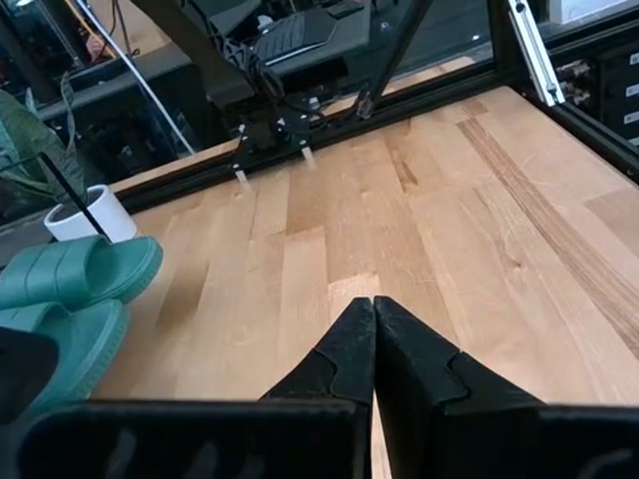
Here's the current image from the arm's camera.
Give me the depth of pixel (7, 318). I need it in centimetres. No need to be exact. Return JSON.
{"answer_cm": 34}
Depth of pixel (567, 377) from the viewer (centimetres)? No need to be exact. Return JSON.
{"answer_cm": 26}
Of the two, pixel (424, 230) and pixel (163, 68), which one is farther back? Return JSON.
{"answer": "pixel (163, 68)"}
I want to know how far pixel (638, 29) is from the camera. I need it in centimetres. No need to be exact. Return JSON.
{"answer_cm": 57}
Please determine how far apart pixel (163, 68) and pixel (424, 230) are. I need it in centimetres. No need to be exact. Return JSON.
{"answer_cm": 77}
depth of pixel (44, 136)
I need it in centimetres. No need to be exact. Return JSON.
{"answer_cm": 53}
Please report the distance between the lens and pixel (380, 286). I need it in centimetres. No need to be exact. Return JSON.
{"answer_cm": 38}
